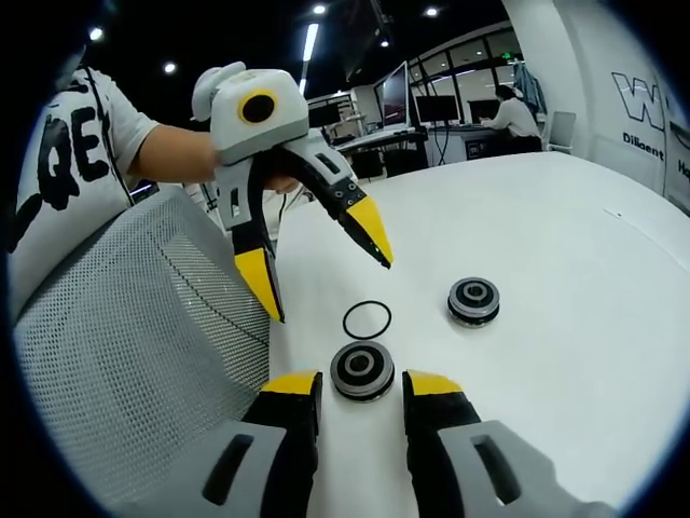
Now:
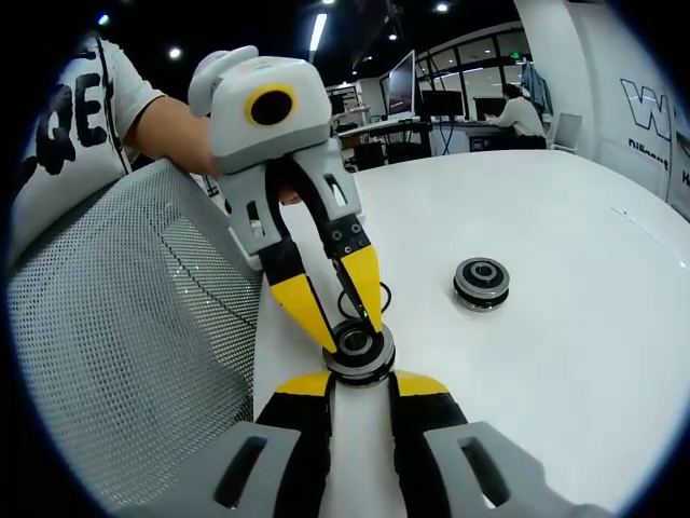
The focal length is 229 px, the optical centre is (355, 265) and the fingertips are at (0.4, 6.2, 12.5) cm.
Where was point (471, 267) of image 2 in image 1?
[463, 288]
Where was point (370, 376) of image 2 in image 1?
[374, 392]
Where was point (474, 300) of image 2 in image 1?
[468, 319]
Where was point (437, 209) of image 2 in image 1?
[433, 226]
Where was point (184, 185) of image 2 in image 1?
[189, 212]
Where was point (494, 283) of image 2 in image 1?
[485, 302]
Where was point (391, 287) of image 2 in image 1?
[391, 308]
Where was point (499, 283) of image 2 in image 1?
[490, 301]
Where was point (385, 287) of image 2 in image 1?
[385, 307]
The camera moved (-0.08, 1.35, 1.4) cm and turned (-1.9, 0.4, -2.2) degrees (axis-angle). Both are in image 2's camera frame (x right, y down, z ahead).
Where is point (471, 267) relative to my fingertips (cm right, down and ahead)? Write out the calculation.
Match in image 1: (463, 288)
Lens distortion: too large to triangulate
Estimated depth ≈ 15.4 cm
Right of the camera ≈ 8.6 cm
Down from the camera ≈ 0.1 cm
Offset = (right, down, depth) - fingertips = (8.6, 0.1, 15.4) - (0.4, 6.2, 12.5) = (8.2, -6.1, 2.9) cm
Between the fingers? no
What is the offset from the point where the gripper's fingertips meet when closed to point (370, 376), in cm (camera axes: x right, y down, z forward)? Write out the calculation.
Match in image 1: (374, 392)
Lens distortion: too large to triangulate
Estimated depth ≈ 11.1 cm
Right of the camera ≈ 0.8 cm
Down from the camera ≈ 5.9 cm
Offset = (right, down, depth) - fingertips = (0.8, 5.9, 11.1) - (0.4, 6.2, 12.5) = (0.4, -0.3, -1.4) cm
Between the fingers? yes
